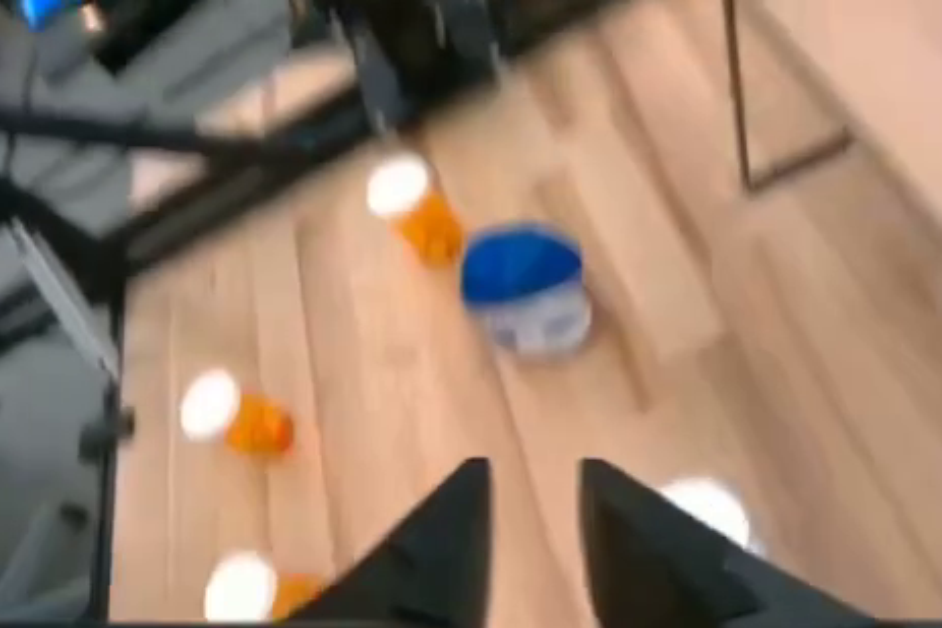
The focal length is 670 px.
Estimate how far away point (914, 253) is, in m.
0.348
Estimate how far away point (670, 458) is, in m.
0.357
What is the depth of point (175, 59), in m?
0.842
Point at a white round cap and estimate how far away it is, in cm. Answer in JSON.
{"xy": [237, 592], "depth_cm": 35.5}
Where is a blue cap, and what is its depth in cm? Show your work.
Location: (521, 261)
Opposite edges: (463, 275), (575, 244)
Apparent size = sqrt((575 - 463)^2 + (275 - 244)^2) = 116 px
True size ≈ 6.1 cm
Depth = focal length * true size / apparent size = 670 * 6.1 / 116 = 35.2 cm
